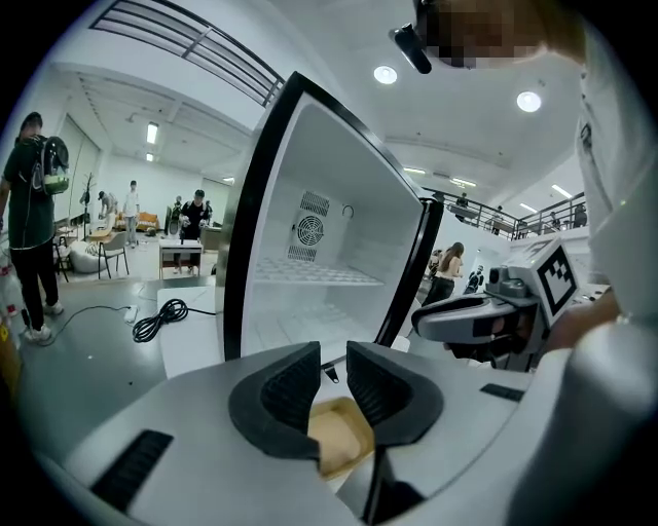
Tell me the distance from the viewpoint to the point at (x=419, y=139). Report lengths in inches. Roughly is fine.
148
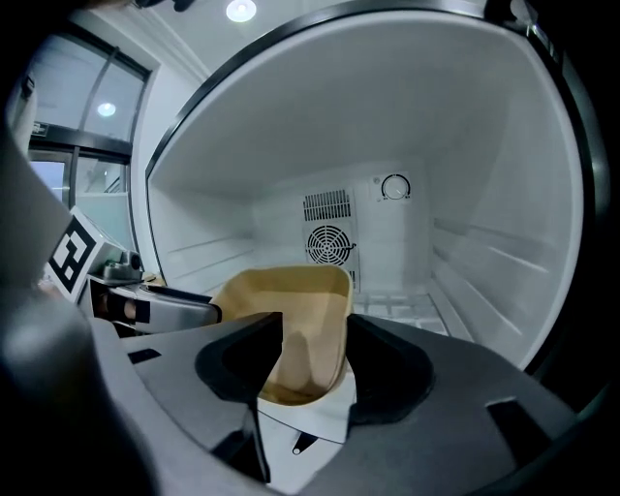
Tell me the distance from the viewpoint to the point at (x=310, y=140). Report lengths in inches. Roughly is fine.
6
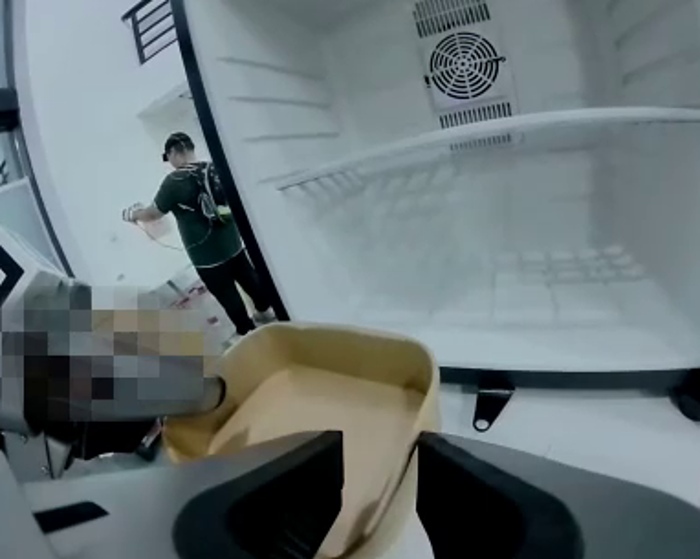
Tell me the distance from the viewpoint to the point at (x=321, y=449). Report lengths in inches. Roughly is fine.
4
